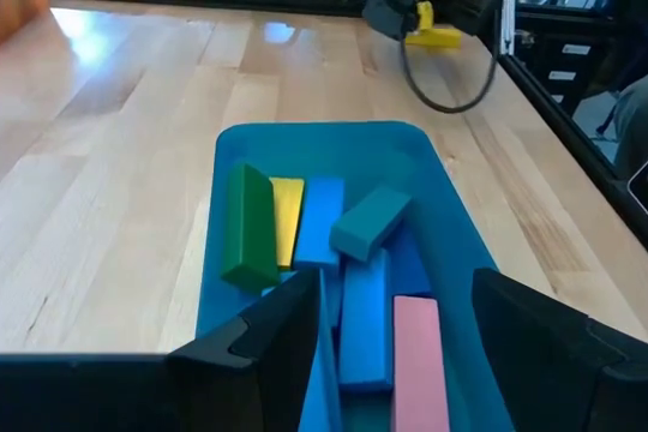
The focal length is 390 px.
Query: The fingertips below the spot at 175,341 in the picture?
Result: no
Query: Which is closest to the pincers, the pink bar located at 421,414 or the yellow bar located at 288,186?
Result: the pink bar
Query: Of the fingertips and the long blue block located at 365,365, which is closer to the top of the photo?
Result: the fingertips
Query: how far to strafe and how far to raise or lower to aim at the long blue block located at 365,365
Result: 0.4 centimetres left / 6.8 centimetres down
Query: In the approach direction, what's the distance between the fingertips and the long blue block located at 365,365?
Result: 4.8 centimetres
